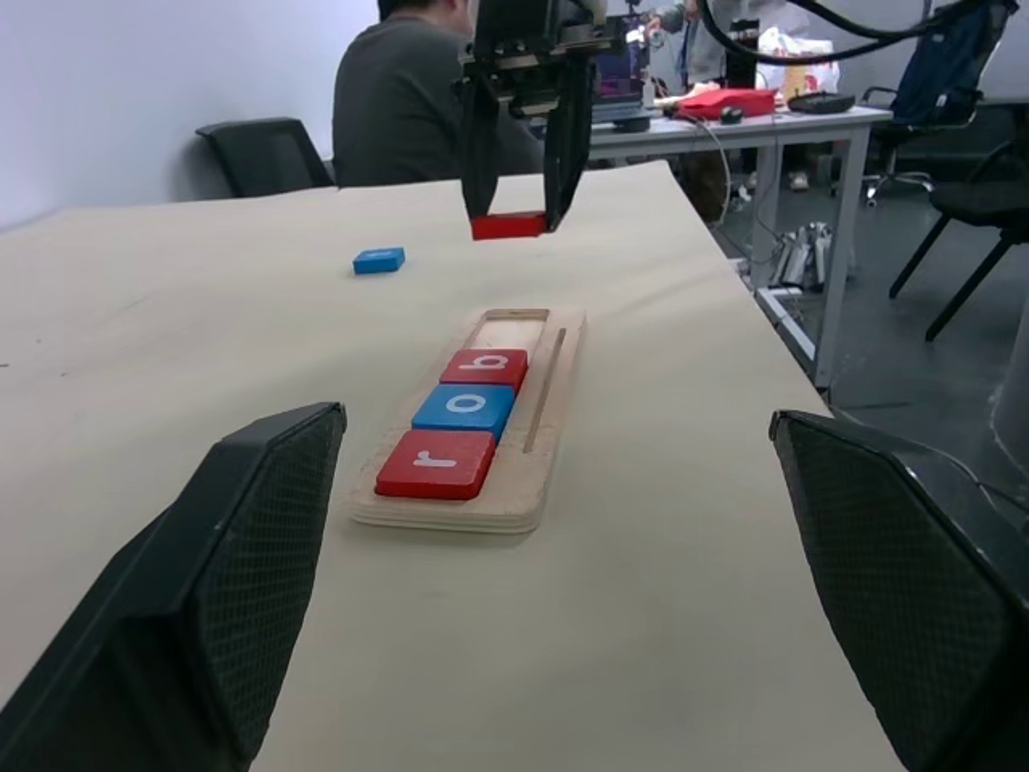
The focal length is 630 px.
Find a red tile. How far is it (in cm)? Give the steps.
Pixel: (507, 224)
Edges: (471, 228), (545, 223)
Size in pixels = sqrt((545 - 471)**2 + (228 - 223)**2) = 74 px
Real size ~ 3.9 cm
Depth = focal length * real size / size in pixels = 630 * 3.9 / 74 = 33.2 cm
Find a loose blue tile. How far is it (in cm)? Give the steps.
Pixel: (380, 261)
Edges: (352, 263), (403, 259)
Size in pixels = sqrt((403 - 352)**2 + (263 - 259)**2) = 51 px
Real size ~ 3.5 cm
Depth = focal length * real size / size in pixels = 630 * 3.5 / 51 = 43.2 cm
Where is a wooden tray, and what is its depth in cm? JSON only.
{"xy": [547, 435], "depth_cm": 20.9}
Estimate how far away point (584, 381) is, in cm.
25.3
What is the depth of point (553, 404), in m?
0.229
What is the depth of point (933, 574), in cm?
6.4
